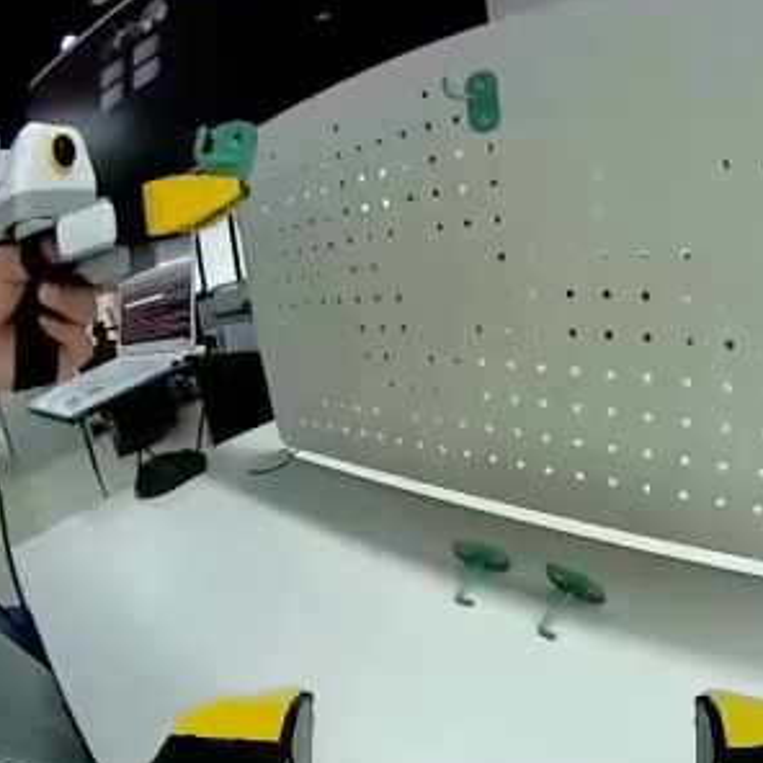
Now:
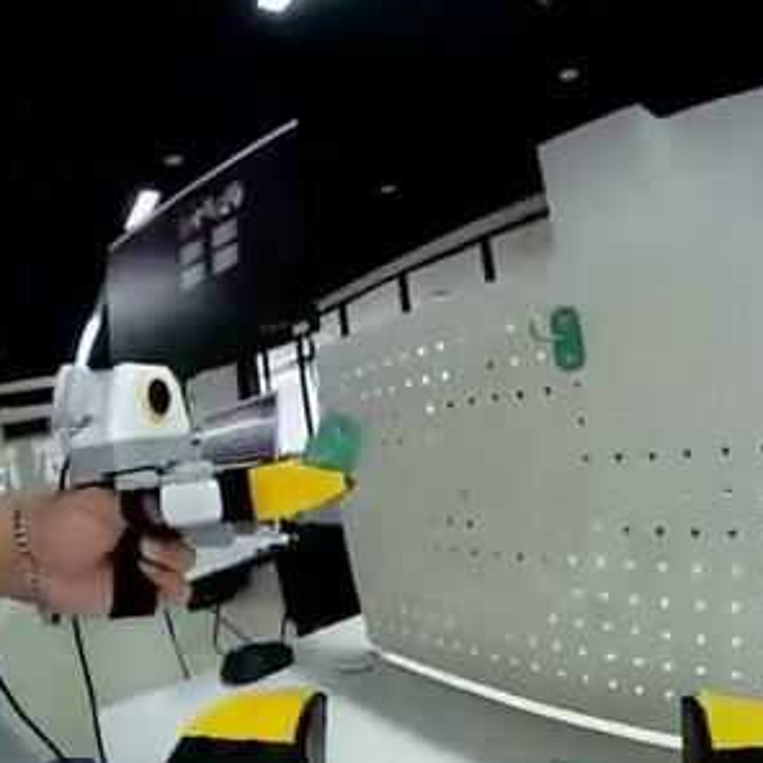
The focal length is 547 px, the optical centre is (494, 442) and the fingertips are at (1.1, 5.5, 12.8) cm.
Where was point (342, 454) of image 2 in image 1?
[237, 161]
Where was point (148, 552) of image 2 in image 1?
[47, 301]
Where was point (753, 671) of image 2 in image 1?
[666, 485]
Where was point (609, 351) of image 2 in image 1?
[525, 118]
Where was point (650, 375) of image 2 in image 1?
[567, 142]
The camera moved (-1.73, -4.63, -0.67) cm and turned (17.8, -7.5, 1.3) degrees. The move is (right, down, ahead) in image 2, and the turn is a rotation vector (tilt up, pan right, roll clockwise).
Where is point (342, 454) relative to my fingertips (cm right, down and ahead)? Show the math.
Same point in image 1: (237, 161)
Lens distortion: too large to triangulate
Estimated depth ~ 26.6 cm
Right of the camera ~ -7.6 cm
Down from the camera ~ 0.6 cm
From the fingertips = (right, down, depth) - fingertips = (-7.6, 0.6, 26.6) - (1.1, 5.5, 12.8) = (-8.7, -4.9, 13.8) cm
Between the fingers? no
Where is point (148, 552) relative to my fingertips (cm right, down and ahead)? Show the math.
Same point in image 1: (47, 301)
Lens distortion: too large to triangulate
Estimated depth ~ 25.3 cm
Right of the camera ~ -19.1 cm
Down from the camera ~ 6.1 cm
From the fingertips = (right, down, depth) - fingertips = (-19.1, 6.1, 25.3) - (1.1, 5.5, 12.8) = (-20.2, 0.6, 12.5) cm
Between the fingers? no
